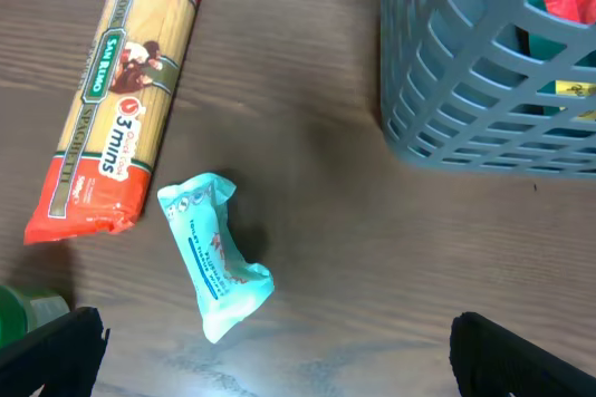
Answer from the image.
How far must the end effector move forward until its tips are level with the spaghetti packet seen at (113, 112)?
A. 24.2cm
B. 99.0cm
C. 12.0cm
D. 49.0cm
A. 24.2cm

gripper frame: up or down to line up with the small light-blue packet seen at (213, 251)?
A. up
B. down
B. down

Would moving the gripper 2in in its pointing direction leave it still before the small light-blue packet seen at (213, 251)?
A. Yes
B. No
A. Yes

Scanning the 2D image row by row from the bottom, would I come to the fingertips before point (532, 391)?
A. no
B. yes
A. no

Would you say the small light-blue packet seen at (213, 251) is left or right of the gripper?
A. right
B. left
B. left

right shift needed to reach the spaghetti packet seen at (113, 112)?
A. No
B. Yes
A. No

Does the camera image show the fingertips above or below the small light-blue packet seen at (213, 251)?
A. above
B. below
B. below

